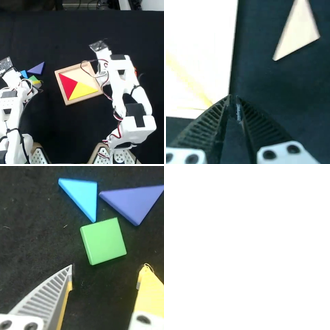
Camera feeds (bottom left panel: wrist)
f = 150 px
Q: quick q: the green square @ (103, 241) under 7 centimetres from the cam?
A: no
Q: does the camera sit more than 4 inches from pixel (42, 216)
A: yes
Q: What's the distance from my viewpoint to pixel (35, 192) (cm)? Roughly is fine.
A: 14 centimetres
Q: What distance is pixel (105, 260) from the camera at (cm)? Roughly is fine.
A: 14 centimetres
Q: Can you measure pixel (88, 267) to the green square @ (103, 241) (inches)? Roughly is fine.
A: 1 inch
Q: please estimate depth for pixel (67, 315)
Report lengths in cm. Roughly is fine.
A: 14 centimetres
